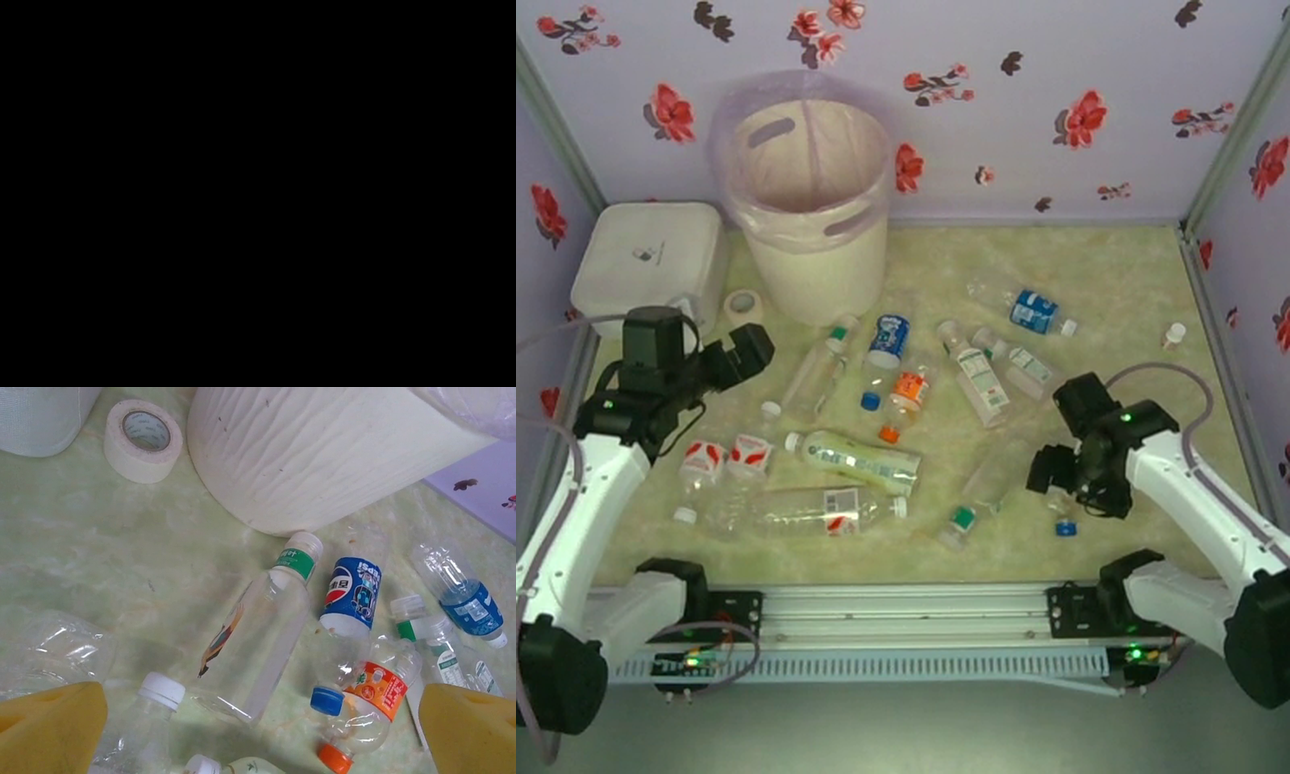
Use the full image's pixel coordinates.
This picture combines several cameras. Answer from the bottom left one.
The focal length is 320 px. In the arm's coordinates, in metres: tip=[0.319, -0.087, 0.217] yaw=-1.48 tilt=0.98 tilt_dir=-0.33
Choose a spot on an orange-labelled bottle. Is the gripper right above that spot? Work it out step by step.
Orange-labelled bottle: pixel (375, 689)
Spot straight below the gripper: (145, 687)
Gap right in the picture ≈ 0.226 m
Gap up in the picture ≈ 0.003 m
Picture right, in the arm's axes = (cos(yaw), sin(yaw)) = (cos(-1.48), sin(-1.48)) = (0.091, -0.996)
Picture up, in the arm's axes = (-sin(yaw), cos(yaw)) = (0.996, 0.091)
Move = gap right × picture right + gap up × picture up = 0.226 × (0.091, -0.996) + 0.003 × (0.996, 0.091) = (0.024, -0.225) m
New position = tip + move = (0.319, -0.087) + (0.024, -0.225) = (0.343, -0.312) m
Distance to move = √(0.024² + (-0.225)²) = 0.226 m
Lined up (within 0.02 m)? 0.226 ≥ 0.02, so no
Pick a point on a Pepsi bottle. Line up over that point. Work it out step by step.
Pepsi bottle: pixel (351, 593)
Spot straight below the gripper: (145, 687)
Gap right in the picture ≈ 0.200 m
Gap up in the picture ≈ 0.102 m
Picture right, in the arm's axes = (cos(yaw), sin(yaw)) = (cos(-1.48), sin(-1.48)) = (0.091, -0.996)
Picture up, in the arm's axes = (-sin(yaw), cos(yaw)) = (0.996, 0.091)
Move = gap right × picture right + gap up × picture up = 0.200 × (0.091, -0.996) + 0.102 × (0.996, 0.091) = (0.120, -0.190) m
New position = tip + move = (0.319, -0.087) + (0.120, -0.190) = (0.439, -0.277) m
Distance to move = √(0.120² + (-0.190)²) = 0.225 m
Lined up to begin with (within 0.02 m)? 0.225 ≥ 0.02, so no
